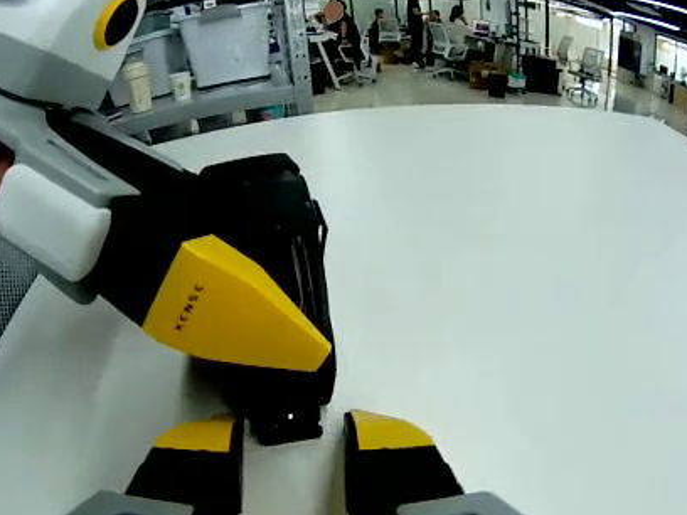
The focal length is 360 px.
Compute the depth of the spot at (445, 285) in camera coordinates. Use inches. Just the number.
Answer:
8
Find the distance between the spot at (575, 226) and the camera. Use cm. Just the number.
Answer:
23
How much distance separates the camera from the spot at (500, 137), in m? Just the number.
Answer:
0.39
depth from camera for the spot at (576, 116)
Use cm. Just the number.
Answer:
51
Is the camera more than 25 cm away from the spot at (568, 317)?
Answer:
no
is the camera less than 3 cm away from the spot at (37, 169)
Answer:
no
